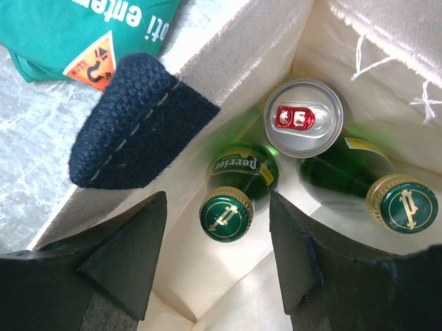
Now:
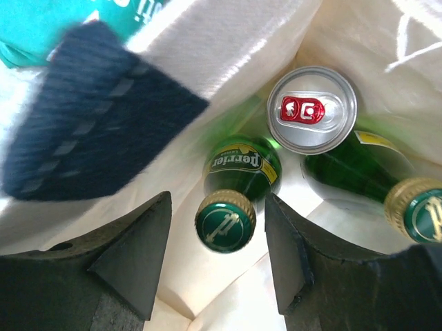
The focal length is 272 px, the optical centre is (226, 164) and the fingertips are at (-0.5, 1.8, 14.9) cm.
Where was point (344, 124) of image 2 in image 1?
[332, 130]
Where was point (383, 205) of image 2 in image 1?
[365, 200]
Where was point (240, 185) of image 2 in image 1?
[240, 185]
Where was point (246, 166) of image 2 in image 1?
[245, 168]
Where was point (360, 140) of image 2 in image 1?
[348, 145]
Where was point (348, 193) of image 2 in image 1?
[338, 193]
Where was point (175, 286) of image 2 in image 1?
[179, 290]
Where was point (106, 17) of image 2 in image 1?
[119, 36]
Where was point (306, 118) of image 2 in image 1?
[299, 125]
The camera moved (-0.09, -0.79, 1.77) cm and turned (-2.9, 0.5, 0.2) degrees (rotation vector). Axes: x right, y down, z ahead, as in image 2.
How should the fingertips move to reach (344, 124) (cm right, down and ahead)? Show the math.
Same point in image 1: (332, 130)
Lens distortion: small
With the camera's turn undone = (332, 130) rotated by (2.9, -0.5, -0.2) degrees = (330, 116)
Shift in x = 330 − 344 = -14 px
Pixels from centre = 330 − 226 = 104 px
Depth = (focal length × move right − pixels from centre × move ahead) ÷ shift = (272 × (-0.09) − 104 × 1.77) ÷ (-14) = (-24.48 − 184.08) ÷ (-14) = -208.56 ÷ (-14) = 14.9 cm
Right of the camera = (x − centre x) × depth ÷ focal length = (344 − 226) × 14.9 ÷ 272 = 6.5 cm
Down from the camera = (y − centre y) × depth ÷ focal length = (124 − 164) × 14.9 ÷ 272 = -2.2 cm
From the fingertips = (right, down, depth) − fingertips = (6.5, -2.2, 14.9) − (-0.5, 1.8, 14.9) = (7.0, -4.0, 0.0) cm
Between the fingers? no
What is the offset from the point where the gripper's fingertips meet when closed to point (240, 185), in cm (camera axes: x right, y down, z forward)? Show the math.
Same point in image 1: (240, 185)
Lens distortion: small
With the camera's turn undone = (240, 185) rotated by (2.9, -0.5, -0.2) degrees = (238, 171)
Shift in y = 171 − 185 = -14 px
Pixels from centre = 171 − 164 = 7 px
Depth = (focal length × move down − pixels from centre × move ahead) ÷ shift = (272 × (-0.79) − 7 × 1.77) ÷ (-14) = (-214.88 − 12.39) ÷ (-14) = -227.27 ÷ (-14) = 16.2 cm
Right of the camera = (x − centre x) × depth ÷ focal length = (240 − 226) × 16.2 ÷ 272 = 0.8 cm
Down from the camera = (y − centre y) × depth ÷ focal length = (185 − 164) × 16.2 ÷ 272 = 1.3 cm
From the fingertips = (right, down, depth) − fingertips = (0.8, 1.3, 16.2) − (-0.5, 1.8, 14.9) = (1.3, -0.5, 1.3) cm
Between the fingers? maybe
